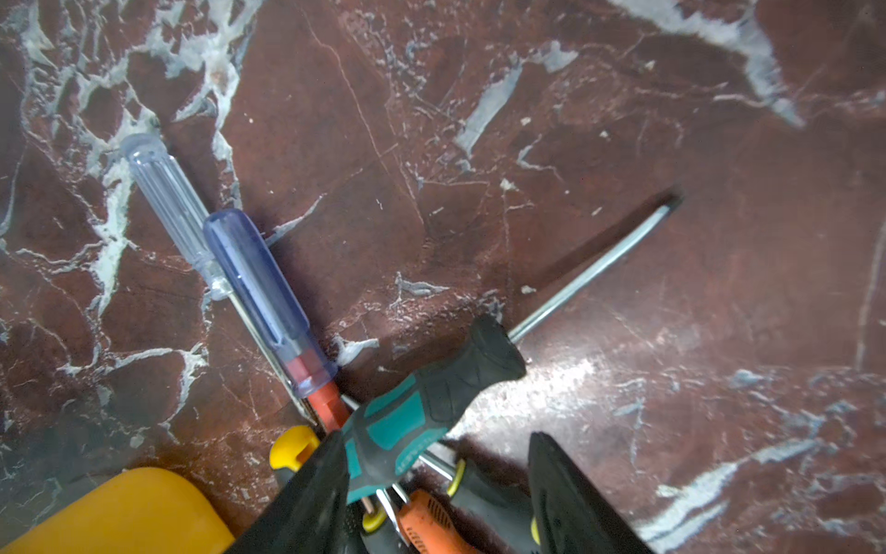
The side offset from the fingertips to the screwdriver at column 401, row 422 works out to 0.5 inches to the left.
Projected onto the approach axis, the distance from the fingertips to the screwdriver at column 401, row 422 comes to 0.7 inches.
